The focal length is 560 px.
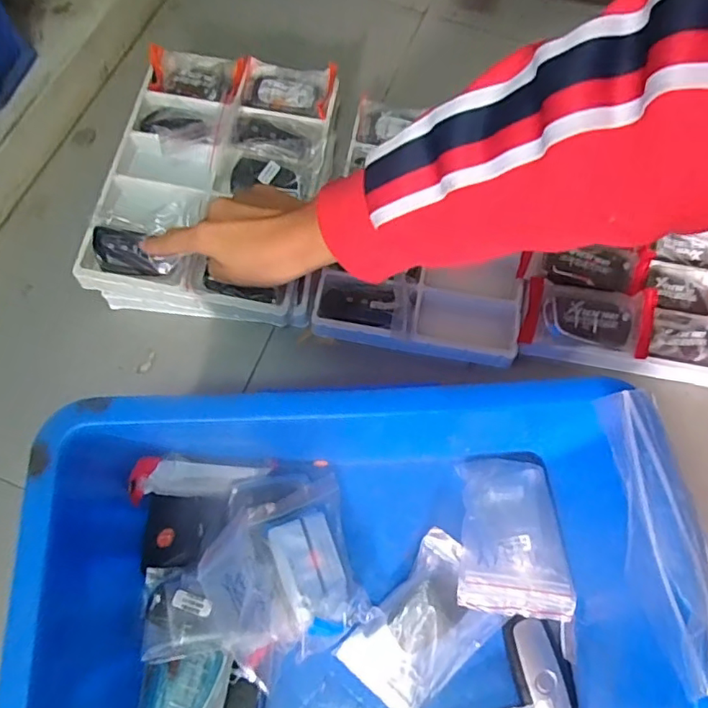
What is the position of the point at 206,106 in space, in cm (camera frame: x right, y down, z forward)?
(-13.2, -22.0, 50.0)

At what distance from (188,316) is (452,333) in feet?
0.75

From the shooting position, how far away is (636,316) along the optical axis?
44.3cm

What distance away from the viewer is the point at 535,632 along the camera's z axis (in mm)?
393

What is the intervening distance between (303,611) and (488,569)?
0.13 m

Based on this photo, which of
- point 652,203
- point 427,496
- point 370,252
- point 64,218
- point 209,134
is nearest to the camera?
point 652,203

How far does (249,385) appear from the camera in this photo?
1.543 feet

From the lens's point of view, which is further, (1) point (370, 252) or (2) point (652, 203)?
(1) point (370, 252)

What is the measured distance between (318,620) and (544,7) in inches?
24.69

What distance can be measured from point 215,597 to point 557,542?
0.23 meters

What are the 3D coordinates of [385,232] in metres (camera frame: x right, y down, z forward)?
(0.017, -0.066, 0.307)

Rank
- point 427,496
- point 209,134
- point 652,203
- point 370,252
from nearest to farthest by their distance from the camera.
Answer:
point 652,203
point 370,252
point 427,496
point 209,134

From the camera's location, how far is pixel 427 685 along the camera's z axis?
0.39 metres

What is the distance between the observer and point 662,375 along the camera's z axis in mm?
469

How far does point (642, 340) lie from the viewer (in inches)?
17.58

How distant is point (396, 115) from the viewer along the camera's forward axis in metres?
0.53

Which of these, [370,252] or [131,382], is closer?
[370,252]

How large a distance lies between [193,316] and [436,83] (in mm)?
342

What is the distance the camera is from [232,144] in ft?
1.57

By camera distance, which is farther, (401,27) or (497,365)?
(401,27)

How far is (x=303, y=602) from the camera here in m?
0.38

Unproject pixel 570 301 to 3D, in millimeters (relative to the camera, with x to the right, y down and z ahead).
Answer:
(174, -43, 451)

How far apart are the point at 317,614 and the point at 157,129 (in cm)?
41.3
